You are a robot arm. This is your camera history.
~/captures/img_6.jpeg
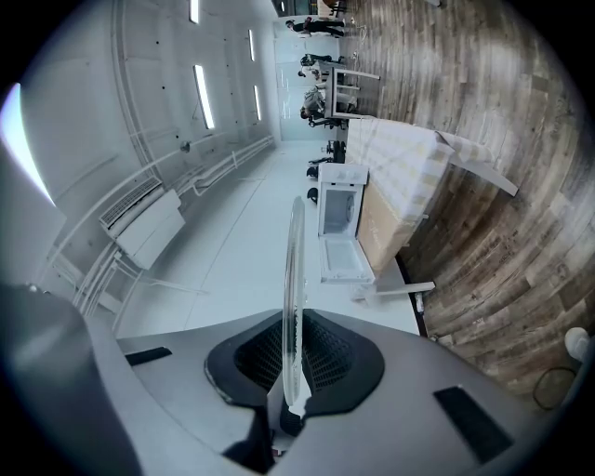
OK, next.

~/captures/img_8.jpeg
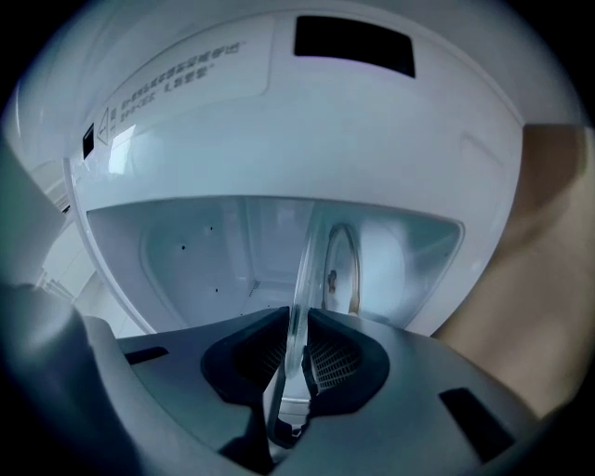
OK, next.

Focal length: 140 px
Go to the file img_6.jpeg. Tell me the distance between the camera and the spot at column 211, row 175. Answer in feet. Approx. 7.0 feet.
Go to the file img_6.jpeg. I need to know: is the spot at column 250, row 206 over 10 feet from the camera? No.
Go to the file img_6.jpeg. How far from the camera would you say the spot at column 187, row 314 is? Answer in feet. Approx. 3.3 feet.
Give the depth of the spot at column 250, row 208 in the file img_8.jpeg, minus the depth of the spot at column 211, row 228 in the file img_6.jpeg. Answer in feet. -5.1 feet.
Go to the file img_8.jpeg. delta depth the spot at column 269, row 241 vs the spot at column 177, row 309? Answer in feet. Approx. 0.7 feet.
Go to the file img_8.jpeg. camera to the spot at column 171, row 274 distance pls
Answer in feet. Approx. 0.4 feet.
